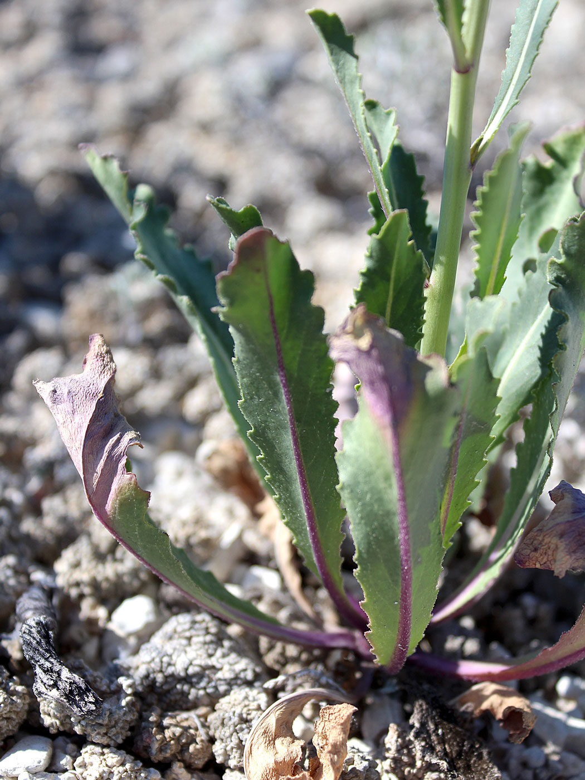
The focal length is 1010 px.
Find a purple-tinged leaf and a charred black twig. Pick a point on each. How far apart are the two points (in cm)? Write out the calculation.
Purple-tinged leaf: at (289, 396), depth ≈ 14.3 cm
Charred black twig: at (48, 655), depth ≈ 15.4 cm
Difference across the image ≈ 5.4 cm
Depth difference = 15.4 - 14.3 = 1.1 cm
Distance = √(difference across the image² + depth difference²) = √(5.4² + 1.1²) = 5.5 cm
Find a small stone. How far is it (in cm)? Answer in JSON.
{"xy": [135, 616], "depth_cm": 17.8}
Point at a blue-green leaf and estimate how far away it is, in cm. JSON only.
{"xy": [394, 479], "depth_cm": 12.8}
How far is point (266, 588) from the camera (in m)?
0.186
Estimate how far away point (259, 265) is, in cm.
12.9
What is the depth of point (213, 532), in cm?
19.5
